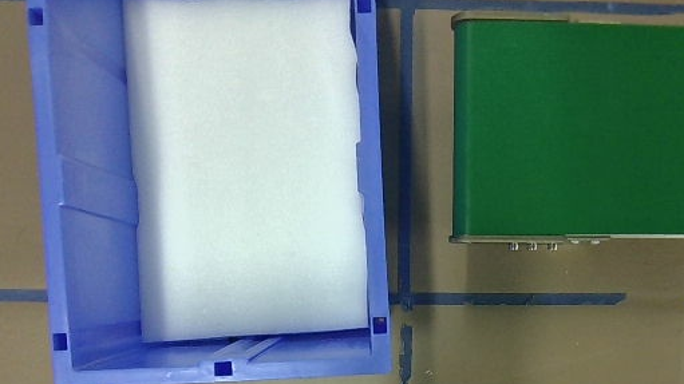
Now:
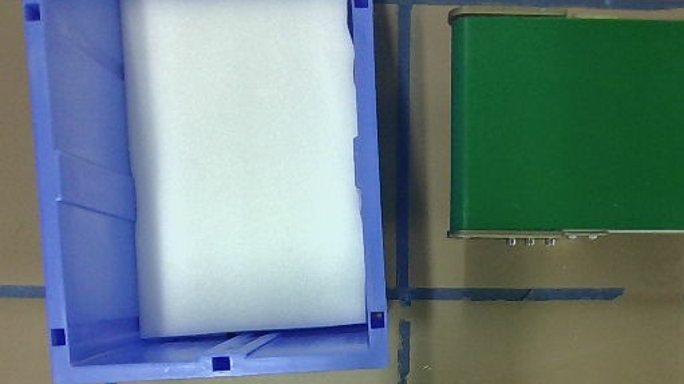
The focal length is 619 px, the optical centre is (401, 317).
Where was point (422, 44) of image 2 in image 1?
[424, 49]
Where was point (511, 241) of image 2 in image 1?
[514, 246]
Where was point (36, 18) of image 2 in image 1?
[39, 22]
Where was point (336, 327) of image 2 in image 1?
[338, 331]
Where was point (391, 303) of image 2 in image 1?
[393, 307]
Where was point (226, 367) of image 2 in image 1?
[228, 372]
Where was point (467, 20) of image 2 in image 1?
[470, 25]
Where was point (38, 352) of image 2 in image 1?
[39, 356]
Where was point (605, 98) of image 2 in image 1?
[608, 103]
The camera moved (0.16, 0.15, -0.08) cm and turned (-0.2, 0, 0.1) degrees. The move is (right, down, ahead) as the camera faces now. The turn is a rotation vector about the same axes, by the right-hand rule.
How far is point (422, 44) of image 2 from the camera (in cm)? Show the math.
Same point in image 1: (424, 49)
Lens distortion: small
With the camera's turn undone = (424, 49) rotated by (0.2, 0, -0.1) degrees = (424, 46)
Parallax in x = 424 − 422 = 2 px, too small to triangulate
Estimated depth ≈ 50.1 cm
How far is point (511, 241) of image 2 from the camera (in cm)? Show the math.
Same point in image 1: (514, 246)
Lens distortion: small
With the camera's turn undone = (514, 246) rotated by (0.2, 0, -0.1) degrees = (514, 244)
Parallax in x = 514 − 511 = 3 px, too small to triangulate
Estimated depth ≈ 50.3 cm
